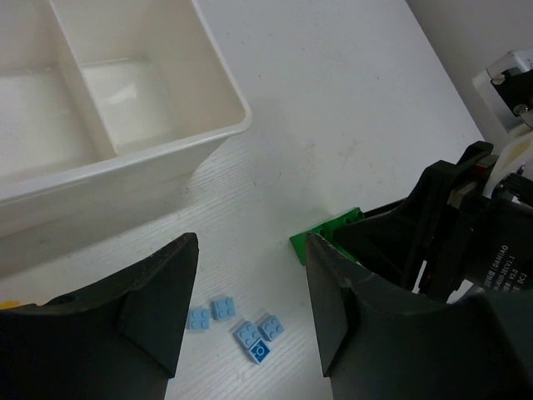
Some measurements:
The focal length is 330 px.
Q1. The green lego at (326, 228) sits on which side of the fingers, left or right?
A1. right

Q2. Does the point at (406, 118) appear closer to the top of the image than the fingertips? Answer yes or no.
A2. Yes

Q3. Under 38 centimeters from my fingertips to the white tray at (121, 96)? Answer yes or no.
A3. Yes

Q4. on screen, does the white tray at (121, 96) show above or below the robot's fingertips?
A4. Above

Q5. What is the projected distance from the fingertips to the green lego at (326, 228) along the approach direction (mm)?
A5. 84

